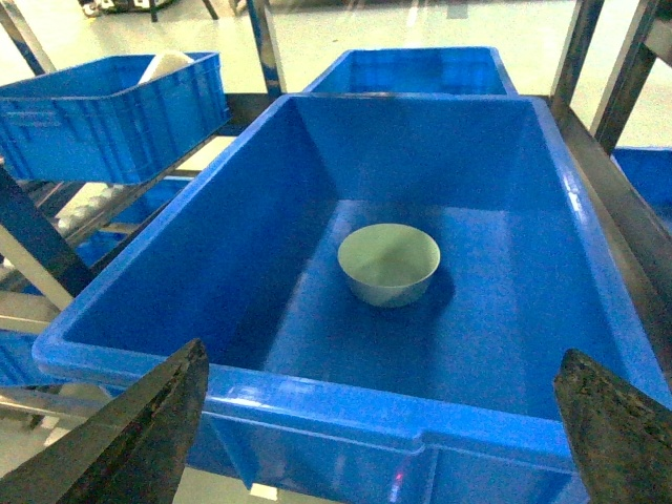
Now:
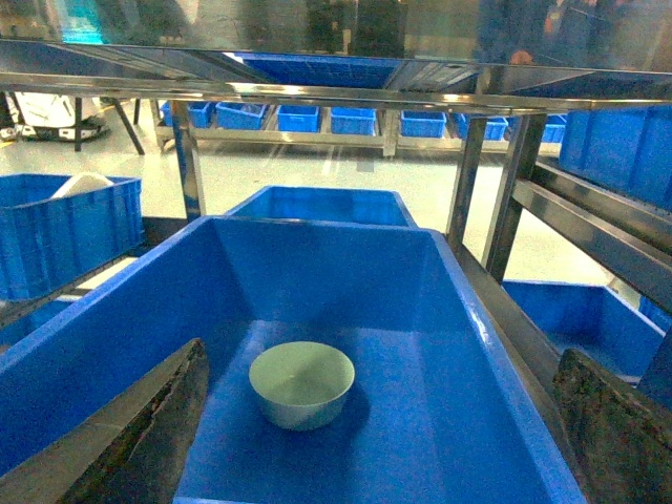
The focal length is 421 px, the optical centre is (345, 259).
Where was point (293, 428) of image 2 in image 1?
[380, 306]
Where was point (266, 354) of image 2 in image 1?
[352, 236]
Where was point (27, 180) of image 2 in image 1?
[117, 62]
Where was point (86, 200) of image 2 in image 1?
[171, 81]
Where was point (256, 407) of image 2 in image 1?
[345, 285]
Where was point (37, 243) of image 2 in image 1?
[137, 129]
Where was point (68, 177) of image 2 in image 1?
[152, 57]
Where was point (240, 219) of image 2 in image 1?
[322, 97]
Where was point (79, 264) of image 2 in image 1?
[176, 147]
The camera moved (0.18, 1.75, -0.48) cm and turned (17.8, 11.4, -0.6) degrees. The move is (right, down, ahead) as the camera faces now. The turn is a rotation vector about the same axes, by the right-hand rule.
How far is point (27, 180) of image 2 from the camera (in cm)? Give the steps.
Same point in image 1: (117, 62)
Lens distortion: small
Without the rotation = (117, 62) rotated by (-17.8, -11.4, 0.6) degrees = (26, 187)
Shift in y = 187 − 180 = 7 px, too small to triangulate
Estimated depth ≈ 107.5 cm
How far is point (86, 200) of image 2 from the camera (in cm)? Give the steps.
Same point in image 1: (171, 81)
Lens distortion: small
Without the rotation = (171, 81) rotated by (-17.8, -11.4, 0.6) degrees = (83, 209)
Shift in y = 209 − 200 = 9 px, too small to triangulate
Estimated depth ≈ 85.7 cm
